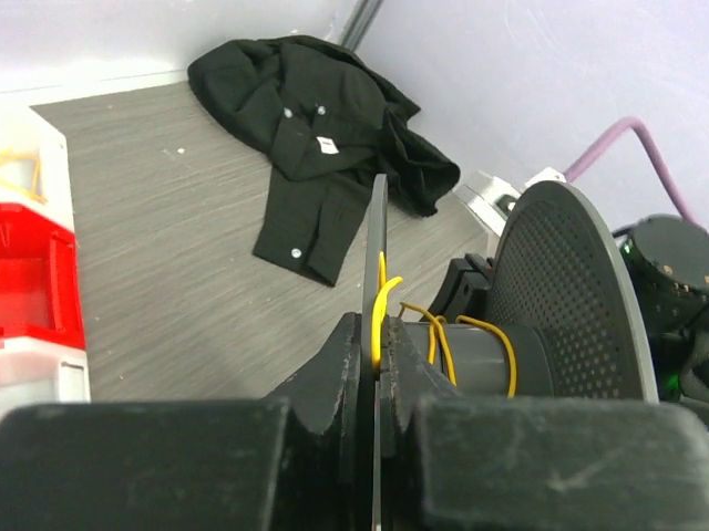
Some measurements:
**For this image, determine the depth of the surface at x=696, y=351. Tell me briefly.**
The estimated depth of the surface at x=696, y=351 from the camera is 286 millimeters.

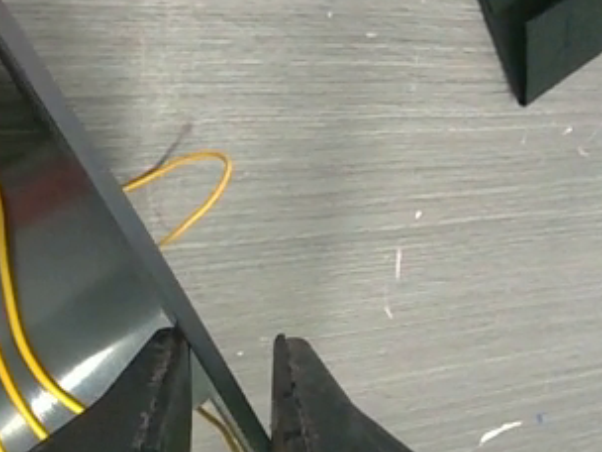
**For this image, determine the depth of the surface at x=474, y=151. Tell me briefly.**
The estimated depth of the surface at x=474, y=151 from the camera is 402 millimeters.

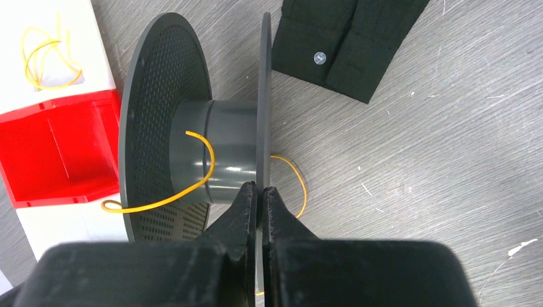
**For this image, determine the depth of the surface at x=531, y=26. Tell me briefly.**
The estimated depth of the surface at x=531, y=26 from the camera is 237 millimeters.

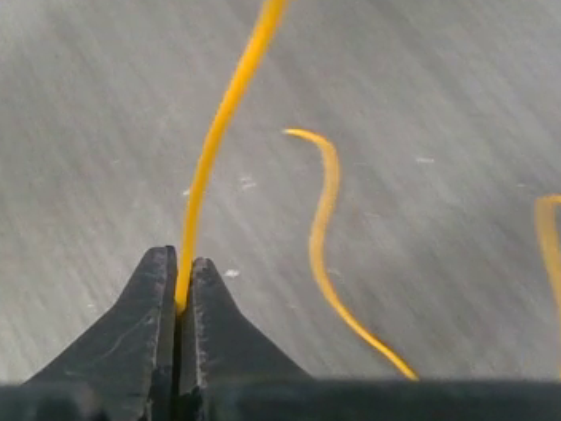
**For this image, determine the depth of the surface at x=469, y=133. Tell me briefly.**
The estimated depth of the surface at x=469, y=133 from the camera is 241 millimeters.

